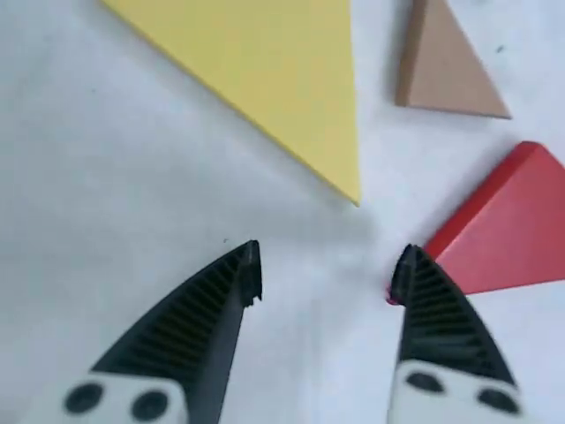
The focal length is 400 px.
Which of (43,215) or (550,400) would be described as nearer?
(43,215)

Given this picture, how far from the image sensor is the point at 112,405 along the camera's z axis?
70mm

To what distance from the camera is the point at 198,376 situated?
0.266 feet

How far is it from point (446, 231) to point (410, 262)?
0.022 metres

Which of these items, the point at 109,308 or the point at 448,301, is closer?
the point at 448,301

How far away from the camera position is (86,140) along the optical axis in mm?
118

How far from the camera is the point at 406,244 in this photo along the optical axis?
132 mm

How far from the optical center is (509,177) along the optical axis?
122 millimetres

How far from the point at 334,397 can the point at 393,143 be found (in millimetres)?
91

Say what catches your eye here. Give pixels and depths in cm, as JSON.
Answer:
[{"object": "red triangle", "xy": [513, 235], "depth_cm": 12.5}, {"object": "yellow triangle", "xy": [265, 70], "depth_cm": 10.9}, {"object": "tan triangle", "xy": [441, 66], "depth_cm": 11.3}]

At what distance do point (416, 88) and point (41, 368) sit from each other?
149mm

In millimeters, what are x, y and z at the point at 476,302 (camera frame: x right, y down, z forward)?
(64, 31, 139)

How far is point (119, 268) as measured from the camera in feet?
0.417

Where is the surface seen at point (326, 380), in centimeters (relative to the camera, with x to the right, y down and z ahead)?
(1.2, 5.9, 14.1)

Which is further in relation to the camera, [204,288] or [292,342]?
[292,342]

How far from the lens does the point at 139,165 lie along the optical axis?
0.120m

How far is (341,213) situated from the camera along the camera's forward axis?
128mm

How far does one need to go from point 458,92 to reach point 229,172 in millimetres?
71
